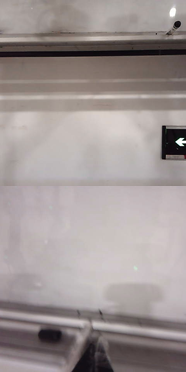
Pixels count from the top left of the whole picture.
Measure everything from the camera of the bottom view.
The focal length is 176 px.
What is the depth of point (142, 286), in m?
0.258
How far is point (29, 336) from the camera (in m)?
0.290
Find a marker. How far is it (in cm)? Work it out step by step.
Position in the image: (50, 334)
Endpoints: (38, 336), (61, 336)
Span in pixels = 61 − 38 = 23 px
True span ≈ 3.8 cm
Depth = focal length × true span / span in pixels = 176 × 3.8 / 23 = 29.1 cm
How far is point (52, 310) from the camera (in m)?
0.303
